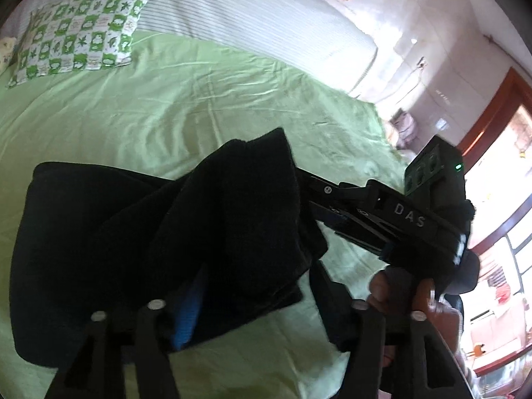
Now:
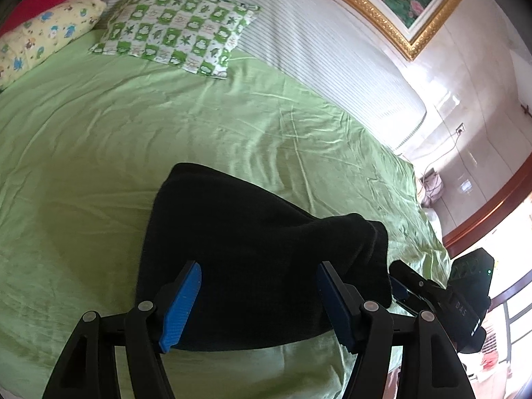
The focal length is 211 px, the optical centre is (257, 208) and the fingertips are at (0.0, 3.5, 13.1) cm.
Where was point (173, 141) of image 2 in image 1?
[64, 144]
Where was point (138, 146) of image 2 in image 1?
[33, 162]
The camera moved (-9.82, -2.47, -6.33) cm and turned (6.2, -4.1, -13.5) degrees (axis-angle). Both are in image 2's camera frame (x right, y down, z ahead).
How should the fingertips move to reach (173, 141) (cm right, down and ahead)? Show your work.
In image 1: (64, 144)
Lens distortion: too large to triangulate
Depth ≈ 26.9 cm
Right of the camera ≈ -11.8 cm
Down from the camera ≈ -9.5 cm
Offset = (right, down, depth) − fingertips = (-11.8, -9.5, 26.9) − (0.0, 3.5, 13.1) = (-11.8, -13.0, 13.8) cm
Would the fingertips close on that exact spot? no
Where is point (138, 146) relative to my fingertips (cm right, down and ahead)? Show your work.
In image 1: (33, 162)
Lens distortion: too large to triangulate
Depth ≈ 23.5 cm
Right of the camera ≈ -15.7 cm
Down from the camera ≈ -8.1 cm
Offset = (right, down, depth) − fingertips = (-15.7, -8.1, 23.5) − (0.0, 3.5, 13.1) = (-15.7, -11.6, 10.4) cm
Would the fingertips close on that exact spot? no
